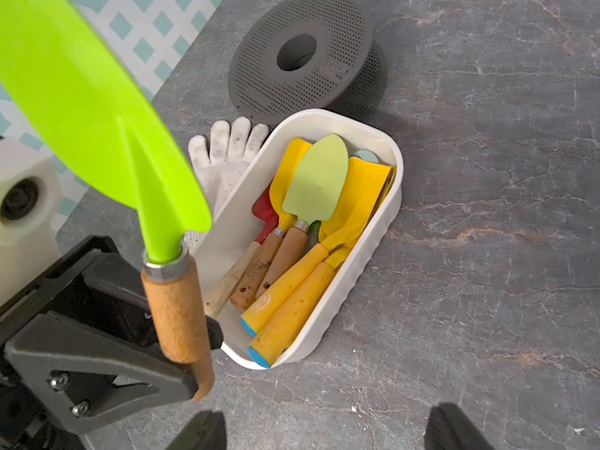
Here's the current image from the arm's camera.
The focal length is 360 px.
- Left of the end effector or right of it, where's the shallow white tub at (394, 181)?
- Right, as far as I can tell.
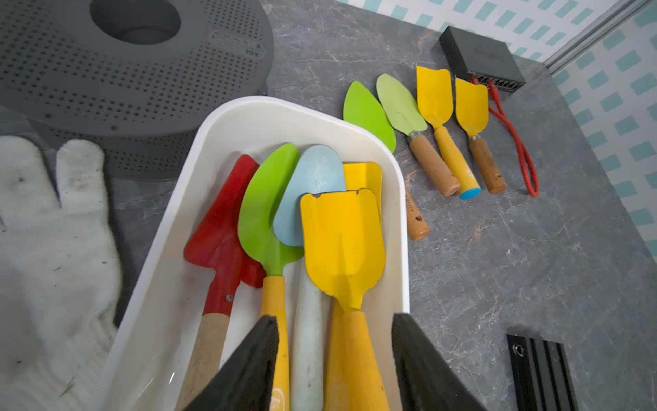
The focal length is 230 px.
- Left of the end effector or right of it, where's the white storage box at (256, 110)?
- Left, as far as I can tell.
